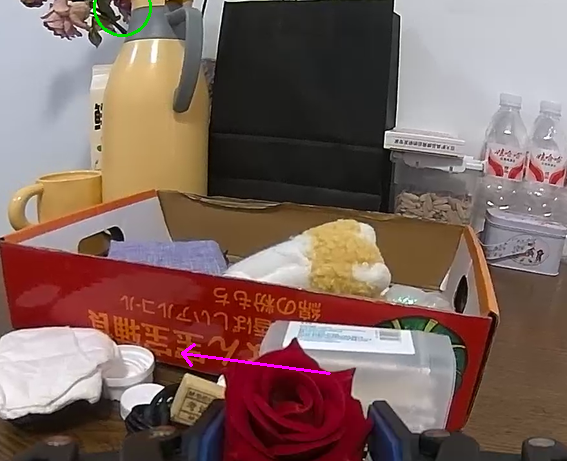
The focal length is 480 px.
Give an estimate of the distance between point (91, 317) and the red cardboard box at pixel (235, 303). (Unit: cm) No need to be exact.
11
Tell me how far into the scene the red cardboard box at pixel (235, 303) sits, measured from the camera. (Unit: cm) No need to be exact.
25
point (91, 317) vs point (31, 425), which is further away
point (91, 317)
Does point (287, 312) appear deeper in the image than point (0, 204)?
no
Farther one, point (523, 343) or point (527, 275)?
point (527, 275)
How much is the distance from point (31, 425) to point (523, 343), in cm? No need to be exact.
36
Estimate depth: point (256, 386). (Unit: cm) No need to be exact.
12
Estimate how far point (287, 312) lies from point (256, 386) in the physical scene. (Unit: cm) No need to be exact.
12
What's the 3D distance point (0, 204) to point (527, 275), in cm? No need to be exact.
109
